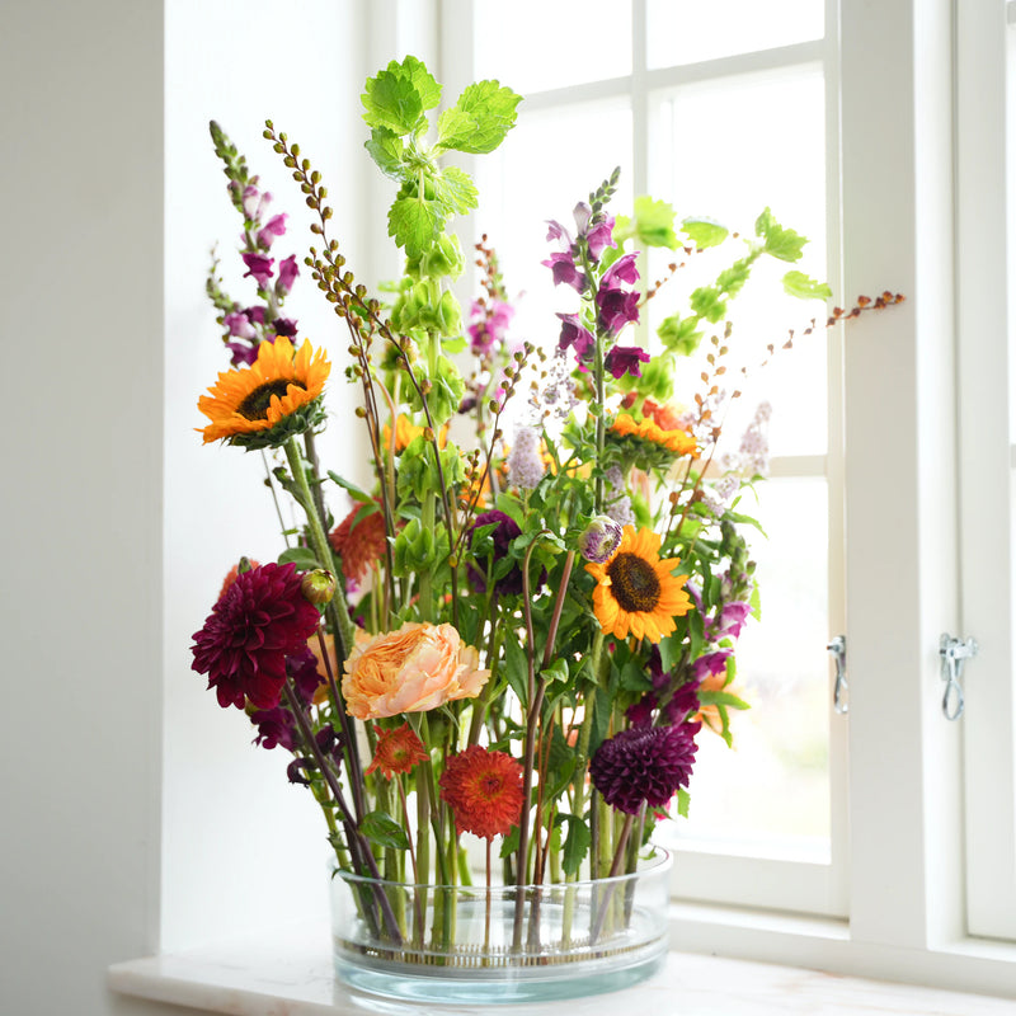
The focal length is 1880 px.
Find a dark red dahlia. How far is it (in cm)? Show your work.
Position in the image: (254, 636)
Endpoints: (221, 705), (290, 564)
Size in pixels = √((290 − 221)² + (705 − 564)²) = 157 px
Real size ≈ 9.0 cm
Distance = focal length × real size ÷ size in pixels = 1880 × 9.0 ÷ 157 = 107.8 cm
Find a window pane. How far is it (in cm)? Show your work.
Position in the image: (734, 194)
Endpoints: (730, 80), (784, 454)
Size in pixels = √((784 − 730)² + (454 − 80)²) = 378 px
Real size ≈ 27.4 cm
Distance = focal length × real size ÷ size in pixels = 1880 × 27.4 ÷ 378 = 136.3 cm
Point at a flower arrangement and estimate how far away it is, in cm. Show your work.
Position in the image: (485, 534)
Endpoints: (479, 83), (517, 940)
Size in pixels = √((517 − 479)² + (940 − 83)²) = 858 px
Real size ≈ 53.0 cm
Distance = focal length × real size ÷ size in pixels = 1880 × 53.0 ÷ 858 = 116.1 cm
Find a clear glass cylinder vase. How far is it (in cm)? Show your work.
Position in the image: (499, 937)
Endpoints: (334, 942), (667, 930)
Size in pixels = √((667 − 334)² + (942 − 930)²) = 333 px
Real size ≈ 20.4 cm
Distance = focal length × real size ÷ size in pixels = 1880 × 20.4 ÷ 333 = 115.2 cm
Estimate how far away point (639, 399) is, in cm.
120.9
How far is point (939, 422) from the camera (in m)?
1.248
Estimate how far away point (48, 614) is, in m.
1.321
